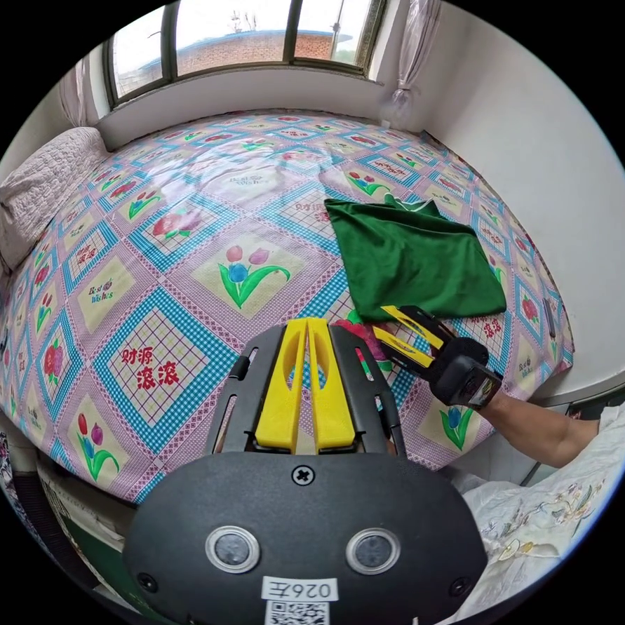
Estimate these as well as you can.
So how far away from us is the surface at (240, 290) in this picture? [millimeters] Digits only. 463
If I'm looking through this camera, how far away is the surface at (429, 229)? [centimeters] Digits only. 65.0
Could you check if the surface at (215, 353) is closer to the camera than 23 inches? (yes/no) yes
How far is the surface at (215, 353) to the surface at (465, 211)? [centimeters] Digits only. 136.5
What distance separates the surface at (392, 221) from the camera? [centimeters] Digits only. 63.0
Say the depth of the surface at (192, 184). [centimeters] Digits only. 64.7
